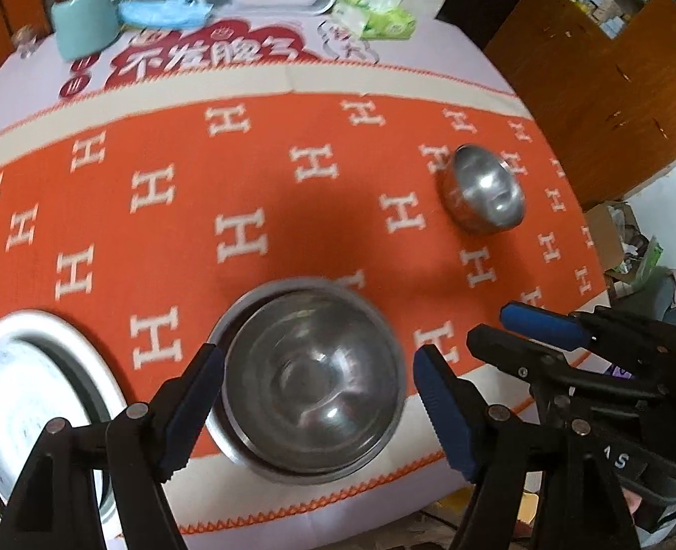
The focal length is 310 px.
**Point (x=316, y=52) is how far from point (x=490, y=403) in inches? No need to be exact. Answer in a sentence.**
The distance is about 21 in.

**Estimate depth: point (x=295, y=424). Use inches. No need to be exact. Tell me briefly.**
Around 8 in.

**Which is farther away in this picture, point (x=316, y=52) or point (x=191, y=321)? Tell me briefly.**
Farther: point (x=316, y=52)

